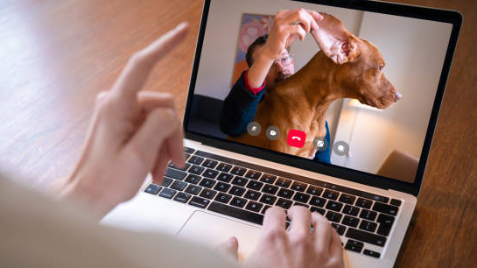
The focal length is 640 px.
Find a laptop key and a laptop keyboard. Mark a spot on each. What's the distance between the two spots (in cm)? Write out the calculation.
Laptop key: pixel (236, 213), depth ~ 70.7 cm
Laptop keyboard: pixel (277, 191), depth ~ 73.3 cm
Difference in the image plane ~ 5.3 cm
Depth difference = 73.3 - 70.7 = 2.6 cm
Total distance = sqrt(difference in the image plane**2 + depth difference**2) = sqrt(5.3**2 + 2.6**2) = 5.9 cm
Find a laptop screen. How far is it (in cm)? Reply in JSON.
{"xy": [319, 84], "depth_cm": 76.2}
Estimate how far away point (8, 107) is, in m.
0.894
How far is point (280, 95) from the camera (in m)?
0.785
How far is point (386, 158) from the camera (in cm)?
73.2
